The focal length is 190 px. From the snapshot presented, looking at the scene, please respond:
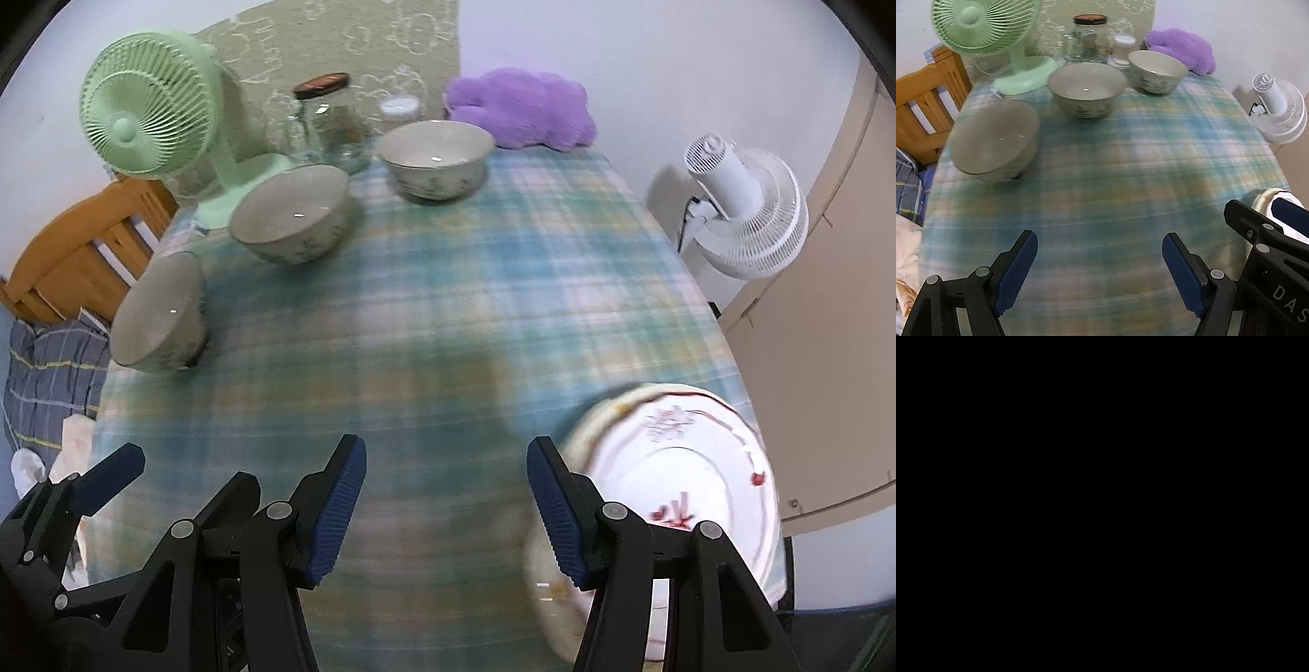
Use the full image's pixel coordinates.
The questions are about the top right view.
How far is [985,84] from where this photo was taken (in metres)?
0.403

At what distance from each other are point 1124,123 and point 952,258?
0.343 m

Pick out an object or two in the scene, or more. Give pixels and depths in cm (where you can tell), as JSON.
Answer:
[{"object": "small white-capped container", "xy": [1123, 49], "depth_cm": 41.9}, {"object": "wooden chair", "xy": [906, 113]}, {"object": "pale green desk fan", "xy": [988, 21]}, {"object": "dark lid", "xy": [1091, 20], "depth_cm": 30.5}]

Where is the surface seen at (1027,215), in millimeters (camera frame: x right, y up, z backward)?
(-96, -60, -227)

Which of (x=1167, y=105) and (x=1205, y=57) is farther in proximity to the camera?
(x=1205, y=57)

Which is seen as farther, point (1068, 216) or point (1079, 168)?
point (1079, 168)

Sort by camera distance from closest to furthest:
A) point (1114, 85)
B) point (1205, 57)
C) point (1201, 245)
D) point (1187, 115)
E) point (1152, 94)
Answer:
point (1201, 245) < point (1114, 85) < point (1187, 115) < point (1152, 94) < point (1205, 57)

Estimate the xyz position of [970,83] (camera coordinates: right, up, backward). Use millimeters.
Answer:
(-415, 276, -463)

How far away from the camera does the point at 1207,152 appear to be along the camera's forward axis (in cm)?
30.4

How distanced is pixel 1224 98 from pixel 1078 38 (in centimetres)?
39.1

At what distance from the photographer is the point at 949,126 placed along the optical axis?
0.540 meters

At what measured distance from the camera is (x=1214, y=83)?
45.7cm

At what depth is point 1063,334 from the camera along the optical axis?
15.0cm

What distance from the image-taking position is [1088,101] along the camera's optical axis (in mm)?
254

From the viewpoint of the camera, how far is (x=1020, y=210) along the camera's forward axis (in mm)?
230

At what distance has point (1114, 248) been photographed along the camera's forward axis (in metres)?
0.211

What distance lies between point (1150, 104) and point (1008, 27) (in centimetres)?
30.2
